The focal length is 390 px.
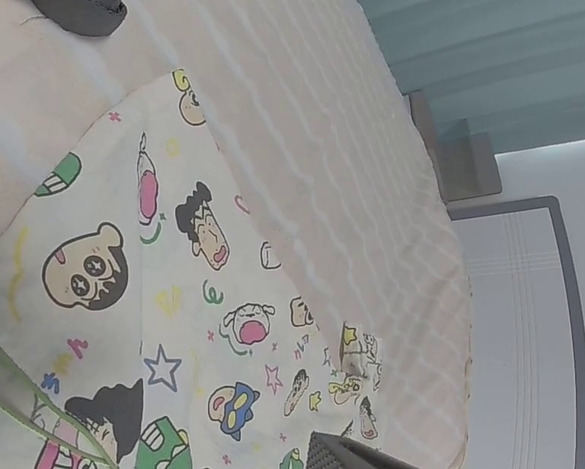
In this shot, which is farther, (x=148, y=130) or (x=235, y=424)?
(x=235, y=424)

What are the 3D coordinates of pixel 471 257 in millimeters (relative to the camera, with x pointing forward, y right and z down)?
(1470, 644, 75)

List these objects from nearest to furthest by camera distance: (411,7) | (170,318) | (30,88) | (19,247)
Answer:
(19,247) → (30,88) → (170,318) → (411,7)

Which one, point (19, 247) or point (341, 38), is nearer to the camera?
point (19, 247)

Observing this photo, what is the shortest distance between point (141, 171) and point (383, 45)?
153.7 centimetres

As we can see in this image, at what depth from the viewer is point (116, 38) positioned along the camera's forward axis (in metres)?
0.222

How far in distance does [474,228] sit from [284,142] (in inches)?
51.96

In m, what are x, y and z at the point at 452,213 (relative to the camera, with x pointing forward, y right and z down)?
(1.621, 0.629, -0.082)

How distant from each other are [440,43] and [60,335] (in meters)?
1.670

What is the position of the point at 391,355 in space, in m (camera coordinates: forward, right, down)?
(0.693, 0.177, 0.200)

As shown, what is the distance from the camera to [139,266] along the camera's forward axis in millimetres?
196

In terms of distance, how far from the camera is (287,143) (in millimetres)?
424

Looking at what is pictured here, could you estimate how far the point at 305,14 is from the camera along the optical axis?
0.592 metres

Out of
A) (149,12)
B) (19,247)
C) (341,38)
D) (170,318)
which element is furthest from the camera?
(341,38)

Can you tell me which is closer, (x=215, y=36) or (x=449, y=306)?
(x=215, y=36)

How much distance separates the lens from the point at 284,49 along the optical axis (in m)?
0.473

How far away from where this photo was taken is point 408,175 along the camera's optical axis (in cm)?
104.7

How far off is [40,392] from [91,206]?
95 millimetres

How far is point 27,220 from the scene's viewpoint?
0.480ft

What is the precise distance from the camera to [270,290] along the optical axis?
329mm

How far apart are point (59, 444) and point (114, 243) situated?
0.104 metres

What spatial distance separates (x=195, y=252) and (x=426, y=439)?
70.7 cm

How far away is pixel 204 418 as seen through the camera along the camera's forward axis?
245 millimetres
